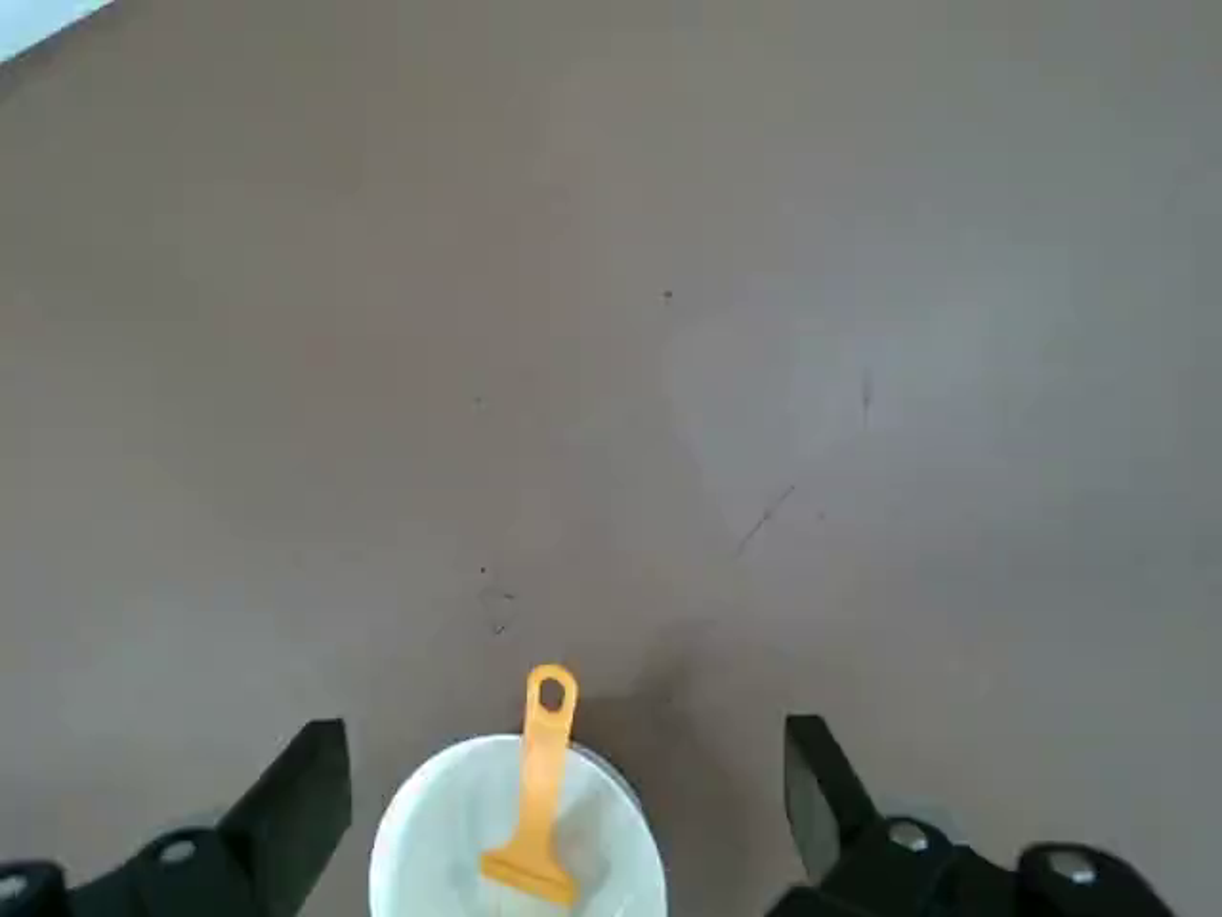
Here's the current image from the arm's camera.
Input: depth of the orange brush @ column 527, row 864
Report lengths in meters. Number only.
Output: 0.31
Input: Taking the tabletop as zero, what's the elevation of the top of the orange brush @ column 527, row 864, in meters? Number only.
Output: 0.06
